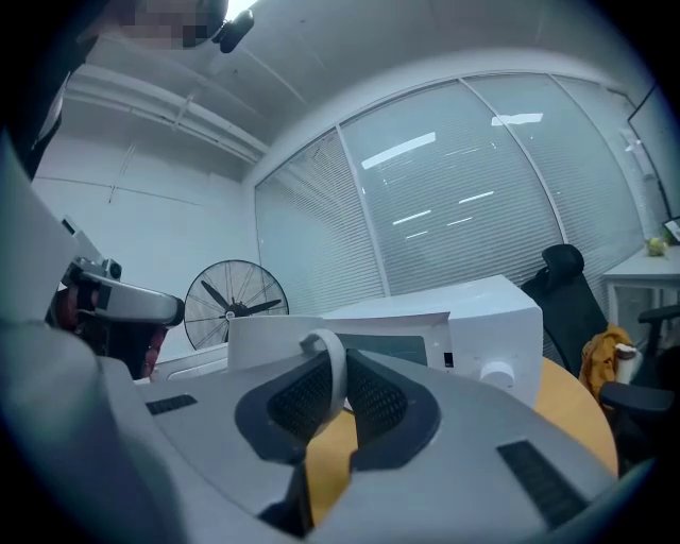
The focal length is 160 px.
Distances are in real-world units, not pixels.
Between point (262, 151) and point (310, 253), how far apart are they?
1.423m

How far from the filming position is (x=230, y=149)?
1254mm

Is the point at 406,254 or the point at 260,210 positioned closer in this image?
the point at 406,254

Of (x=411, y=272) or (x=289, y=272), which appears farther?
(x=289, y=272)

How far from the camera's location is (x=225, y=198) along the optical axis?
146.5cm

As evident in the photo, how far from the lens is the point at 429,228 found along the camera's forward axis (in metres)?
0.786

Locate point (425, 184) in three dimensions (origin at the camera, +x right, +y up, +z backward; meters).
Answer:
(0.479, 0.495, -0.790)

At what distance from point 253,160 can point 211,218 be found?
83.8 cm

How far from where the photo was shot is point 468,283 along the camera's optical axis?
336 millimetres

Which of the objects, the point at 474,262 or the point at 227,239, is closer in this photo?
the point at 474,262

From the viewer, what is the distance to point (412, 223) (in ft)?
2.717

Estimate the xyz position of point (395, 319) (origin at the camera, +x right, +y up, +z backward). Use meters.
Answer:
(0.082, -0.073, -0.231)

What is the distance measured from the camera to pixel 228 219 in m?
1.455

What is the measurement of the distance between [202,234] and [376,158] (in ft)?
5.255

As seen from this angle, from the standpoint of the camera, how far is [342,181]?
3.431 ft

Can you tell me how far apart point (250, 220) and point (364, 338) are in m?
1.709

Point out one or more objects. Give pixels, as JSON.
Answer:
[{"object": "loop handle", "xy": [339, 370]}]

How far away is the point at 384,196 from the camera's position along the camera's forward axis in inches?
35.65
